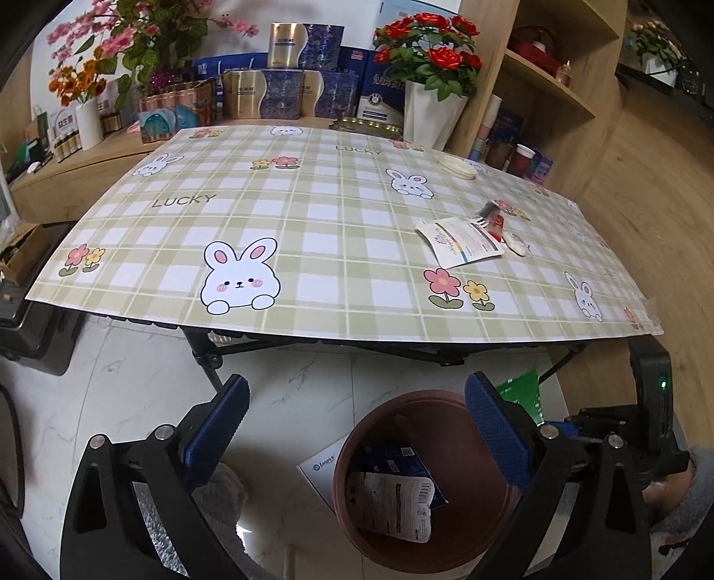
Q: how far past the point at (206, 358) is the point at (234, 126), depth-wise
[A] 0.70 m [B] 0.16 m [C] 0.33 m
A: B
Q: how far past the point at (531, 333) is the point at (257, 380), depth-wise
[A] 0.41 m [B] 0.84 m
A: A
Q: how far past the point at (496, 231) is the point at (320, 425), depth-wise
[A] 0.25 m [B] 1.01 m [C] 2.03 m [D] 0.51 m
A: A
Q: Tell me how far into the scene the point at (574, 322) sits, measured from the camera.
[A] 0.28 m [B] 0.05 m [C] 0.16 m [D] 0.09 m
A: A
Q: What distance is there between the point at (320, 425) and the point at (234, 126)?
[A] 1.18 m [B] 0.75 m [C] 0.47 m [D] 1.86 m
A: B
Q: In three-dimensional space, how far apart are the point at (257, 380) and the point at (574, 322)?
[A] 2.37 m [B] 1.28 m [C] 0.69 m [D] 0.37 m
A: C
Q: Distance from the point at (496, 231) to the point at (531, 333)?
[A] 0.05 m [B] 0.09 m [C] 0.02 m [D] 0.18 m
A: D
